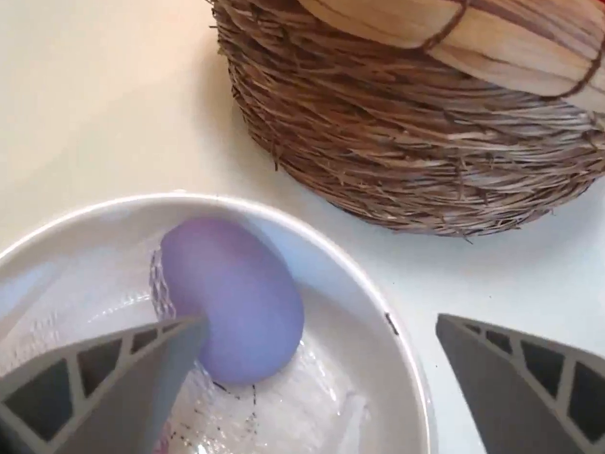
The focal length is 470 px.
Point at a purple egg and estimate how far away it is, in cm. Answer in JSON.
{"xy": [222, 273], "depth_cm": 13.1}
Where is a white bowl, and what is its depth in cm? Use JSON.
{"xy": [72, 280], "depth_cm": 14.3}
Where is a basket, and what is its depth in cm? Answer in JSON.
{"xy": [445, 90], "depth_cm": 13.1}
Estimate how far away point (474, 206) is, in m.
0.18
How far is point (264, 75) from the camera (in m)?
0.17
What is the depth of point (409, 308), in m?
0.20
